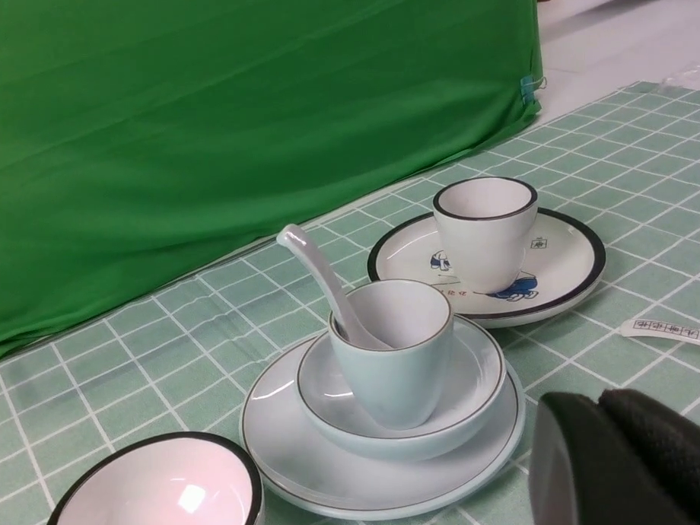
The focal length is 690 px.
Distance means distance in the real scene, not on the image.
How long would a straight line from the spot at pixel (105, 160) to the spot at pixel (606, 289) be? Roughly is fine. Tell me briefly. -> About 433 mm.
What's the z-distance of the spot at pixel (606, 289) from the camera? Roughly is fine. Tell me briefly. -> Close to 552 mm.
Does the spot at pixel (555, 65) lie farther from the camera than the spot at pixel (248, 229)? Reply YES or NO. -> YES
